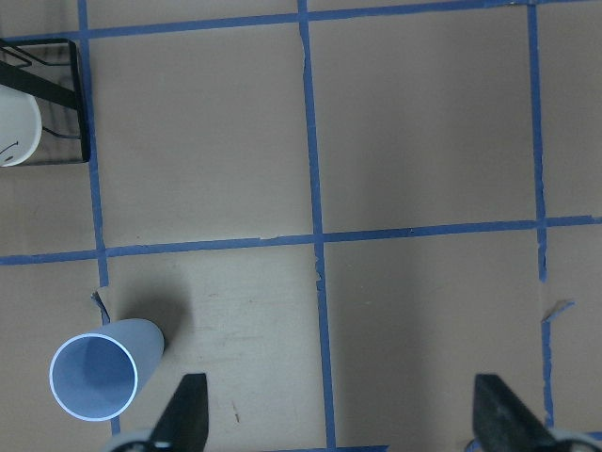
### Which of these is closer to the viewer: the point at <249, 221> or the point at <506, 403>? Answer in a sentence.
In the comparison between the point at <249, 221> and the point at <506, 403>, the closer to the camera is the point at <506, 403>.

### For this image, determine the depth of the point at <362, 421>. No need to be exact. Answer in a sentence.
In camera coordinates, the point at <362, 421> has a depth of 48 centimetres.

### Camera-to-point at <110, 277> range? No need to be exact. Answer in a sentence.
The point at <110, 277> is at a depth of 48 centimetres.

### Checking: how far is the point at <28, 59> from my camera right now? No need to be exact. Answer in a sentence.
The camera is separated from the point at <28, 59> by 46 centimetres.

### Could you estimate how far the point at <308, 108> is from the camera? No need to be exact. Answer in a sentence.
Relative to the camera, the point at <308, 108> sits at a depth of 47 centimetres.

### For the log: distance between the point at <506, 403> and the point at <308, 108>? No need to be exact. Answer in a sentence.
The actual distance between the point at <506, 403> and the point at <308, 108> is close to 39 centimetres.

